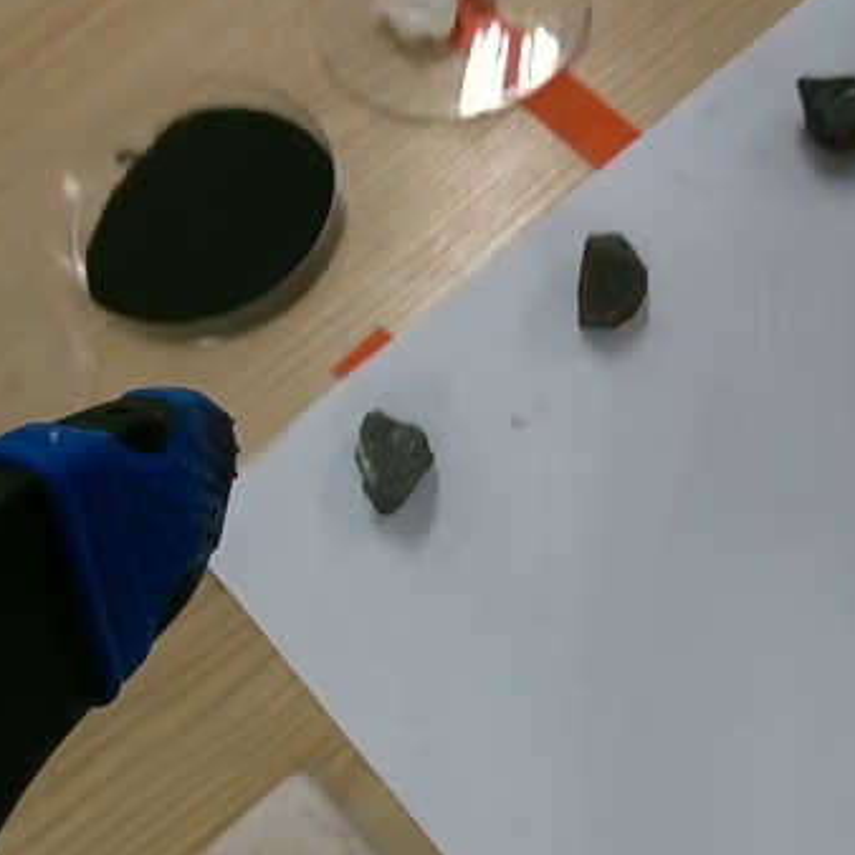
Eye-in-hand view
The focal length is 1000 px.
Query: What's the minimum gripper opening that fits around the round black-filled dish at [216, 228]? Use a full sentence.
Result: The estimated width of the round black-filled dish at [216, 228] is 7.6cm.
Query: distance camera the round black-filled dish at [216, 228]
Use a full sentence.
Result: The round black-filled dish at [216, 228] is at a depth of 29.8cm.
